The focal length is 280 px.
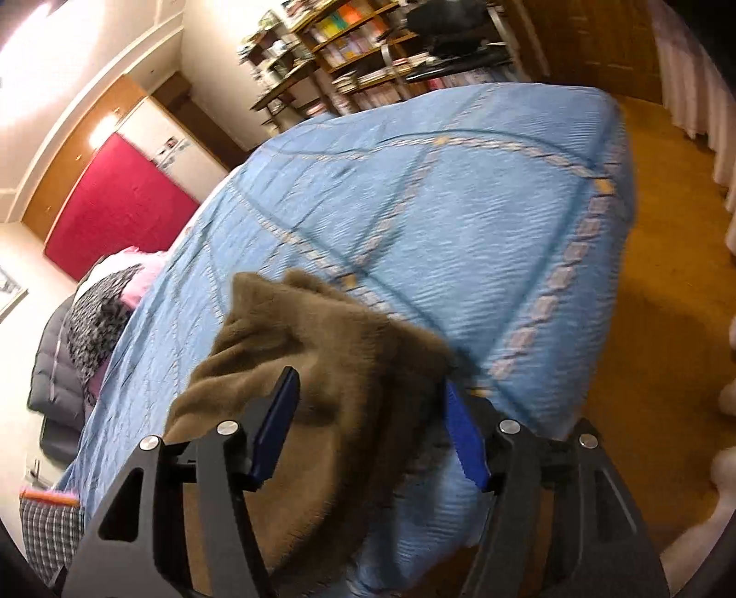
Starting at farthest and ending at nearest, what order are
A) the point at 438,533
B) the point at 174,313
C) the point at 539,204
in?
1. the point at 174,313
2. the point at 539,204
3. the point at 438,533

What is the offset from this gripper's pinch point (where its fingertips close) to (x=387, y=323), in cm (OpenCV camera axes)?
(0.8, -2.8, -0.7)

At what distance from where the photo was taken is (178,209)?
265.7 centimetres

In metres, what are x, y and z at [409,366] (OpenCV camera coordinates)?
(0.019, 0.028, 0.120)

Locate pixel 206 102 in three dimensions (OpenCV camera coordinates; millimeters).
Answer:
(-2828, -3553, 3500)

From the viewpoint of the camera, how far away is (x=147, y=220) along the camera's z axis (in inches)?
96.75

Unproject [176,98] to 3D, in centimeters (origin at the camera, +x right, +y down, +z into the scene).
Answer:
(-345.1, -372.5, 326.5)

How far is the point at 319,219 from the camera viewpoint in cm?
26.3

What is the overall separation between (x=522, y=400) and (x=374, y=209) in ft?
0.56

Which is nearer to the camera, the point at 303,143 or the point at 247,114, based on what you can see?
the point at 303,143

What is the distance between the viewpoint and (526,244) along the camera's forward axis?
0.389ft

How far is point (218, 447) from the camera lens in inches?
2.55

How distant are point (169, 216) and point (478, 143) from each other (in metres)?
3.51

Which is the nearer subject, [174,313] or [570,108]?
[570,108]

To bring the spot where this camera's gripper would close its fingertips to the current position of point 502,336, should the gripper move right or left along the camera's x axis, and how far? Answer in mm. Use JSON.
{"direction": "right", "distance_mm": 58}

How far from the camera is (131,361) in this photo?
54.8 cm

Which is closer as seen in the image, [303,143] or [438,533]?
[438,533]

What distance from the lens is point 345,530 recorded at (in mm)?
101

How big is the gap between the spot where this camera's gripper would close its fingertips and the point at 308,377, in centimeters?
3.2

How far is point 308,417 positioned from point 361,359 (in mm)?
42

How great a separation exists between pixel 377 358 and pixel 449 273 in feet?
0.19

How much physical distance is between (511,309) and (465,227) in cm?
5.7

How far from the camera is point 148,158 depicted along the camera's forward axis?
2300 mm

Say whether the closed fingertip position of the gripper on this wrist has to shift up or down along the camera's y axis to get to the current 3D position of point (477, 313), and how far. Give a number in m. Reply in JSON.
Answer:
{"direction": "up", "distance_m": 0.031}

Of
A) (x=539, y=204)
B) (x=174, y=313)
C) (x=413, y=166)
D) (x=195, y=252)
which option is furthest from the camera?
(x=195, y=252)

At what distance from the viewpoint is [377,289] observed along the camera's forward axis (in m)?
0.17

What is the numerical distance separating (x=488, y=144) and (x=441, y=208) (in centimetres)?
6.2
